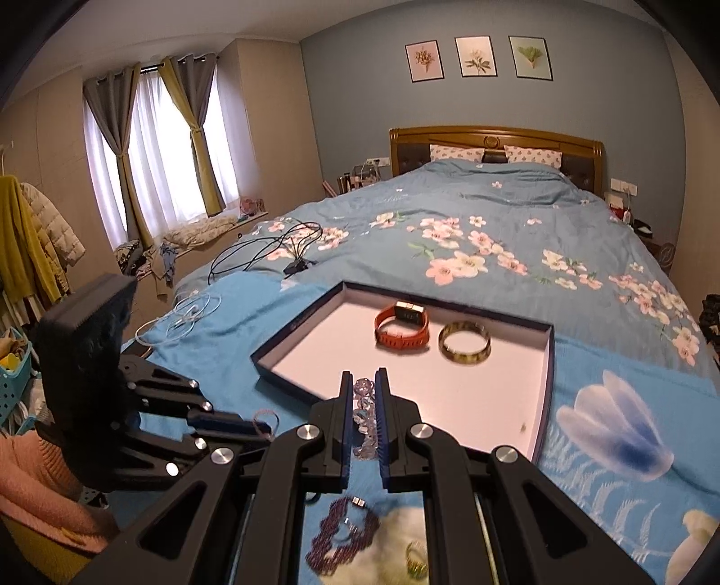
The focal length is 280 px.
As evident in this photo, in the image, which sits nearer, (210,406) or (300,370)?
(210,406)

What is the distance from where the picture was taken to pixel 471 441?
0.675 feet

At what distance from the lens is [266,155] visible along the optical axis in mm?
2207

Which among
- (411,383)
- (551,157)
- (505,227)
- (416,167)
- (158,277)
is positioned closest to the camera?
(411,383)

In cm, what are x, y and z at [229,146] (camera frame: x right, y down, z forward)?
(-134.1, -167.4, 220.4)

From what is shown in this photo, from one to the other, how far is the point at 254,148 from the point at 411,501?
272.3cm

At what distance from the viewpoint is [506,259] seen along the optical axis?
2.028ft

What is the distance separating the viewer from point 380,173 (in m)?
2.404

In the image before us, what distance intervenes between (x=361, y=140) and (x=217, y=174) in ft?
4.795

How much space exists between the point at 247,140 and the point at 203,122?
19.83 inches

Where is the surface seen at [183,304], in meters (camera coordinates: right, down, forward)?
(-0.370, -0.016, 0.490)

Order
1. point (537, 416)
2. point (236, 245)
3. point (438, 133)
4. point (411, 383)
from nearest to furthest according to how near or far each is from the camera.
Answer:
point (537, 416) < point (411, 383) < point (236, 245) < point (438, 133)

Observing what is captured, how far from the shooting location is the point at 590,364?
0.233 m

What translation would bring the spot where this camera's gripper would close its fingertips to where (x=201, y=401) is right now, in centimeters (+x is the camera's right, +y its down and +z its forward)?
(-11.7, 2.8, 3.9)

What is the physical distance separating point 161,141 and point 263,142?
99.3 centimetres

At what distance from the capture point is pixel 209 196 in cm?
213.7

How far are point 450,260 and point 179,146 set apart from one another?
2609 millimetres

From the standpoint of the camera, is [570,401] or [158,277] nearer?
[570,401]

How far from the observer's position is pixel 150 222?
1773 mm

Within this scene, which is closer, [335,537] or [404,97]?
[335,537]

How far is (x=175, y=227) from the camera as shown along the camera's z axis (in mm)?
1976

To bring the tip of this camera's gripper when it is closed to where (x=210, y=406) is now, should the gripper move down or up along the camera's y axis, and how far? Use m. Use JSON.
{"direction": "down", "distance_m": 0.031}

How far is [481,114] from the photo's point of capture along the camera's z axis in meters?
1.608

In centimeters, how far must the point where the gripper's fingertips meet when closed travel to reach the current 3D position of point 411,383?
15.5

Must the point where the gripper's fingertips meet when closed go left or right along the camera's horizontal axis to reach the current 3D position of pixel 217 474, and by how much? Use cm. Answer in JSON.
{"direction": "left", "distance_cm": 4.0}

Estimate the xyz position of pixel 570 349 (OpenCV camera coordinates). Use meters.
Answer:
(0.246, 0.044, 0.256)

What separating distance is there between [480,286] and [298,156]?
2677 mm
